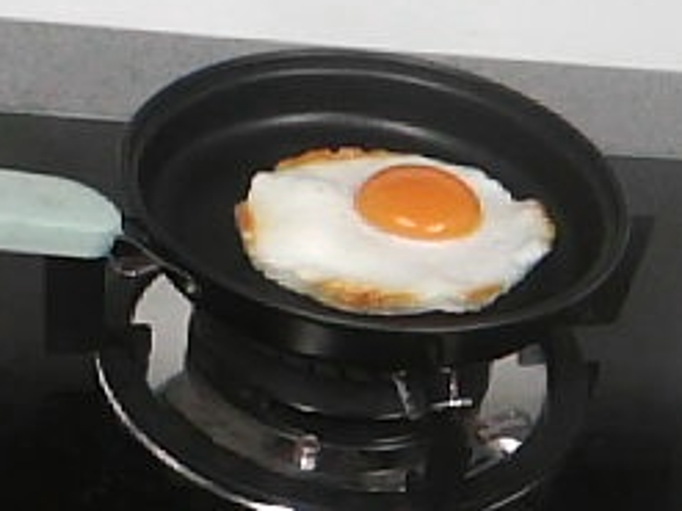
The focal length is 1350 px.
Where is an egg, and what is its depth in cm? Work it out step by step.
Pixel: (354, 227)
Endpoints: (235, 216), (548, 250)
Span in the image = √((548 − 235)² + (250 − 216)²) = 315 px
Real span ≈ 10.3 cm
Depth = focal length × real span / span in the image = 1350 × 10.3 / 315 = 44.1 cm
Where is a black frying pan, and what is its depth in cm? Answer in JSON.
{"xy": [219, 125], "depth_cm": 47.9}
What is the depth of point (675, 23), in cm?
70.4
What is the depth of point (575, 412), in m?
0.473
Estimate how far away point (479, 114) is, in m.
0.485
